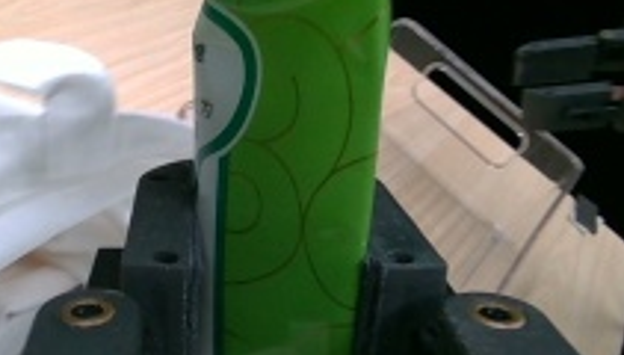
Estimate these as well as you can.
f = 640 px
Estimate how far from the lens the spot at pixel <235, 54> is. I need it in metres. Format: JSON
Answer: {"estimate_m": 0.080}
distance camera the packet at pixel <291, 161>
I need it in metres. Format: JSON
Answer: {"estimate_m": 0.082}
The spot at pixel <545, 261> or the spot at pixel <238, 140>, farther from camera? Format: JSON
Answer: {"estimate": "spot at pixel <545, 261>"}
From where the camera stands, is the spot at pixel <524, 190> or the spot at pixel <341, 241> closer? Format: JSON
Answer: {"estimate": "spot at pixel <341, 241>"}
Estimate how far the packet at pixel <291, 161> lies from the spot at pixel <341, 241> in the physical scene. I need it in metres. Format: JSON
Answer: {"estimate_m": 0.012}
